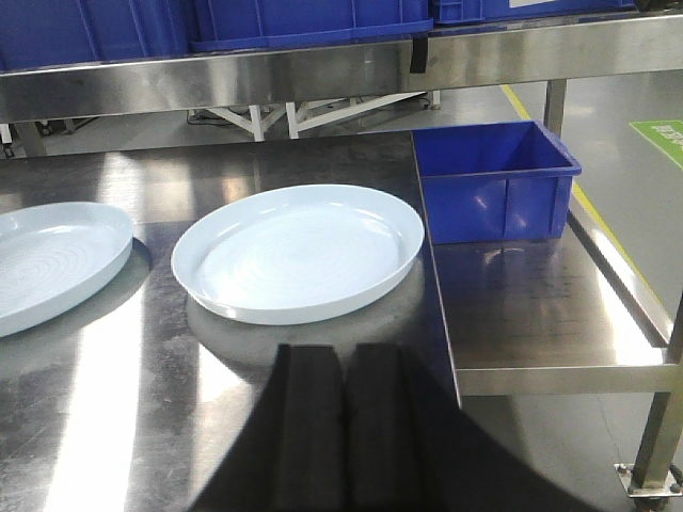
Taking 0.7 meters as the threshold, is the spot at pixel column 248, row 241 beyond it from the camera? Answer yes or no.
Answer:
No
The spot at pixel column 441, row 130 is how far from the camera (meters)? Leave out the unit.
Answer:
1.350
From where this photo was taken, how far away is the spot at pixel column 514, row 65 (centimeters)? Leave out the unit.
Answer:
57.6
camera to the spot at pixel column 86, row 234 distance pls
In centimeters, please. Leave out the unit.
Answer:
46.7
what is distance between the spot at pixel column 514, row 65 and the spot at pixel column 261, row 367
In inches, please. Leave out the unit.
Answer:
17.6
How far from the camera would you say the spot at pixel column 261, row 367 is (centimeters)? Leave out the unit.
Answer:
29.6
